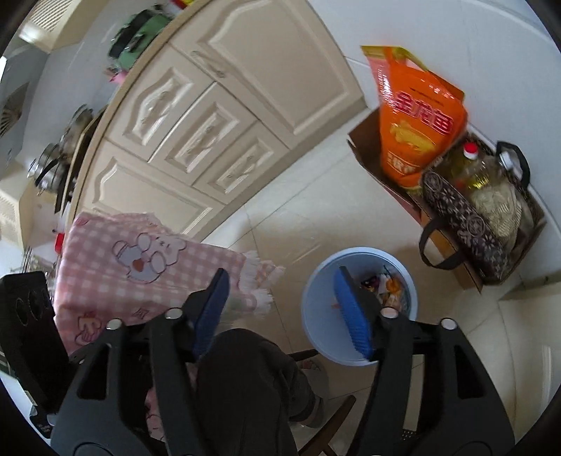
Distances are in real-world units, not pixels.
How far from the point at <388, 338> is the point at <377, 71>? Reply in plain English.
=> From the point at <377, 71> to the point at <388, 338> it is 57.1 cm.
Distance of the point at <312, 139> from camera < 70 cm?
=> No.
Estimate how far the point at <321, 316> lies from the point at <307, 172> in the physical scene. Reply in plain English.
=> Going straight from the point at <307, 172> to the point at <321, 316> covers 62.8 cm.
